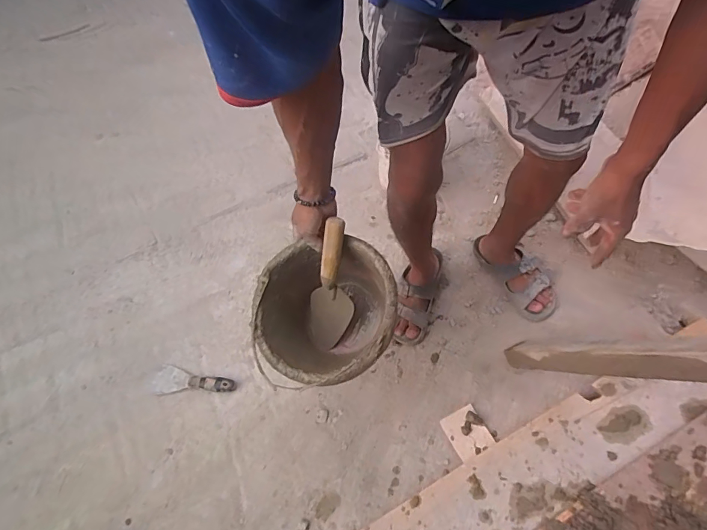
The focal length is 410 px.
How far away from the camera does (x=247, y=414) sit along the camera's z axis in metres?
0.928

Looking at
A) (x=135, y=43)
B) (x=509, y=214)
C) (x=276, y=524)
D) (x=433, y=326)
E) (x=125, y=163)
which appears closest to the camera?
(x=276, y=524)

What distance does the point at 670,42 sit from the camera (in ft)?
1.255

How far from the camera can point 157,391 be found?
0.957m

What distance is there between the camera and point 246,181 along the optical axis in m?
1.189

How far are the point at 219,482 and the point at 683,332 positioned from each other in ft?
3.248

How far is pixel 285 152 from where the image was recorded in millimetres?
1201

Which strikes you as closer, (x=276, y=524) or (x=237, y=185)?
(x=276, y=524)

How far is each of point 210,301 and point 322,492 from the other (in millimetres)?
528

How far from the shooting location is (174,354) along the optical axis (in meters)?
0.996

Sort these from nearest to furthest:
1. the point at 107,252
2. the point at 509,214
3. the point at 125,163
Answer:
the point at 509,214 < the point at 107,252 < the point at 125,163

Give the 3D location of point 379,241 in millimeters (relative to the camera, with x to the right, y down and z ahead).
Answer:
(73, -64, 1116)

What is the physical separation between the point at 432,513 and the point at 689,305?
0.677m

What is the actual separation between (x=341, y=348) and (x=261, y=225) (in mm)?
469

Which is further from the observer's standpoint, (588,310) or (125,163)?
(125,163)

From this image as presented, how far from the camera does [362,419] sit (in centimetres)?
88.0

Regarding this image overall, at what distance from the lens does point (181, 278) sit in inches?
43.20

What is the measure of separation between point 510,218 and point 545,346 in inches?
11.36

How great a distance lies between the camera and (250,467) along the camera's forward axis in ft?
2.815

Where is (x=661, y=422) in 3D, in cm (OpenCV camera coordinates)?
(55.1, 28.1, 71.6)

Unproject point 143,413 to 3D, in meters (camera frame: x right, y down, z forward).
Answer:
(-0.462, 0.329, 0.940)

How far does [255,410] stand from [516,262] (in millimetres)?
688

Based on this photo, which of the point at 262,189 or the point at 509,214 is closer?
the point at 509,214
